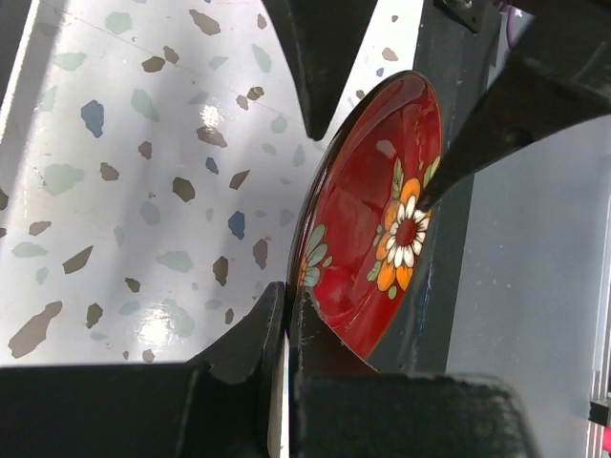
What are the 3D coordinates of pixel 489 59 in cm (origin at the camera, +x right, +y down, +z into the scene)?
(19.9, -19.3, 41.3)

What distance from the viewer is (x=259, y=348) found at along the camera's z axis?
84mm

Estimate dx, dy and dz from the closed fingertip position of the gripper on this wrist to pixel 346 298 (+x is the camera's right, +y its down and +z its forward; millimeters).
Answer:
(27, 11, 53)

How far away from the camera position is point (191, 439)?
3.3 cm

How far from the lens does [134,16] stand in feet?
0.699

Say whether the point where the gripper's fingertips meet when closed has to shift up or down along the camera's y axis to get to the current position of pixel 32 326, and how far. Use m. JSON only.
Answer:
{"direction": "down", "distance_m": 0.024}

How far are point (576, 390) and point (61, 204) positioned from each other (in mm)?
691

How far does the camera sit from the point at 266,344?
3.41 inches

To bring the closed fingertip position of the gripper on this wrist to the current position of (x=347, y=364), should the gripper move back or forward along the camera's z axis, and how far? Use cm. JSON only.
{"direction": "back", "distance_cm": 7.3}

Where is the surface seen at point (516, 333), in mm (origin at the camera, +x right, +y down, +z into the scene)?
(252, 125, 454)

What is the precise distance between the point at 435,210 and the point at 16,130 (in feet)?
1.061

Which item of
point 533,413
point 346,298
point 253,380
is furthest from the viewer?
point 533,413

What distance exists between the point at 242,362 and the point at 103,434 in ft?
0.157

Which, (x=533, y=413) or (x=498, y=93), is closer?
(x=498, y=93)

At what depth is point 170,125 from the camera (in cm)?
22.5

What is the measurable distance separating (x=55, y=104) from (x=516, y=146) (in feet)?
0.706

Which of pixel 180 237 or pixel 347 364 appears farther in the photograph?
pixel 180 237

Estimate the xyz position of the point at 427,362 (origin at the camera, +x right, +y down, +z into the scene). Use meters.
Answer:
(0.112, 0.126, 0.359)

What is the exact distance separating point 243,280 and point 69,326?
0.337ft

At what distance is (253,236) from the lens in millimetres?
258

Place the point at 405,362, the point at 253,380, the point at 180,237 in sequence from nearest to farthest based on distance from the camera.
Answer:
1. the point at 253,380
2. the point at 180,237
3. the point at 405,362

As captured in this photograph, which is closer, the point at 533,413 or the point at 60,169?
the point at 60,169

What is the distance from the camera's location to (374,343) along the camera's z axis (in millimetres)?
229

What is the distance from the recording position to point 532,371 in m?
0.480

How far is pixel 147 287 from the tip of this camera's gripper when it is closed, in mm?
114

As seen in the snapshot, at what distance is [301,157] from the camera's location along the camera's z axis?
279 millimetres

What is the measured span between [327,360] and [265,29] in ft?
0.832
